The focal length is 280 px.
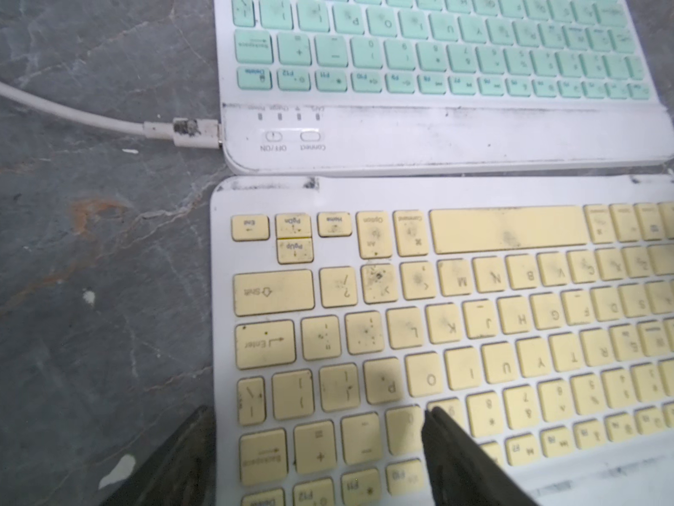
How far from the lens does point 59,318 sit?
90mm

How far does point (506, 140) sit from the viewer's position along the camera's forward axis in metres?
0.144

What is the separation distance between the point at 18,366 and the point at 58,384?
0.013 m

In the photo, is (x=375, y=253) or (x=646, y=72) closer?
(x=375, y=253)

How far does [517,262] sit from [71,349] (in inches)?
6.96

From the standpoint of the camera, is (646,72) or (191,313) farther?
(646,72)

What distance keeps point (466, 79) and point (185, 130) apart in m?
0.135

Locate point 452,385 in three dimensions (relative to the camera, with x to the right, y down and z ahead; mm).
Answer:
(45, 49, 114)

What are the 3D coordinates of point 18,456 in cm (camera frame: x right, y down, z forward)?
(-9.8, 5.8, 8.0)

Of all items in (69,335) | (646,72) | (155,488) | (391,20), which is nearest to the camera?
(155,488)

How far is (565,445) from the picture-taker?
121 mm

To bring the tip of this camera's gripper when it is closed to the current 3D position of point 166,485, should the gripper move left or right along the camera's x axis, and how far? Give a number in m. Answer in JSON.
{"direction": "left", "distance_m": 0.034}

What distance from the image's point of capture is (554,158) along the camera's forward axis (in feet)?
0.489

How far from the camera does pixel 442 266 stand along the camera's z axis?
0.122m

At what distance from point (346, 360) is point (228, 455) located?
49mm

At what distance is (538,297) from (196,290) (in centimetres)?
14.5

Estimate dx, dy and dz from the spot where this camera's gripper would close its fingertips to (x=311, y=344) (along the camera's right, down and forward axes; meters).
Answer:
(-0.004, -0.020, 0.010)

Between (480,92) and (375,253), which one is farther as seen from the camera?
(480,92)

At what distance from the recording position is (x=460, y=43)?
15.0cm

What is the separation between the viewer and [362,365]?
0.107 meters

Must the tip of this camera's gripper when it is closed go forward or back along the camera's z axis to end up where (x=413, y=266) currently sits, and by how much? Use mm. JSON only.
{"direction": "forward", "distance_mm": 25}

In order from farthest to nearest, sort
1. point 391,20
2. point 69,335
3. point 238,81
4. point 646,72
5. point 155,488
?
point 646,72, point 391,20, point 238,81, point 69,335, point 155,488

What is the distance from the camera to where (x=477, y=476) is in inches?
2.58

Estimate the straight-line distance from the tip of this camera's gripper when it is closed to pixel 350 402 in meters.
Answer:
0.014

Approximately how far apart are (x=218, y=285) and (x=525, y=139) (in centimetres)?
15.8

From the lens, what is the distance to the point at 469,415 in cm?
11.3

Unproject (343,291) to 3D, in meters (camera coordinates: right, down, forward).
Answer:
(0.002, 0.014, 0.111)
